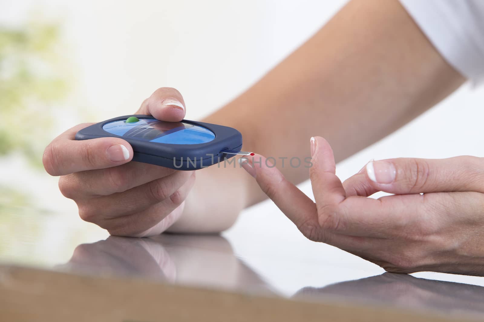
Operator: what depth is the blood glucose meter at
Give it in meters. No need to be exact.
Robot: 0.33 metres
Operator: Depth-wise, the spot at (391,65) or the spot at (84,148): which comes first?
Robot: the spot at (84,148)
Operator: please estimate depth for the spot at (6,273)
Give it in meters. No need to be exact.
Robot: 0.22 metres
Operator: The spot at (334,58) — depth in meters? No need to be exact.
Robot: 0.48 metres
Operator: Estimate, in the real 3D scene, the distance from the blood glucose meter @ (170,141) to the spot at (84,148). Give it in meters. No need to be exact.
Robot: 0.05 metres
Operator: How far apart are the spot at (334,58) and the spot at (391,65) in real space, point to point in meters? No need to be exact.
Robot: 0.04 metres
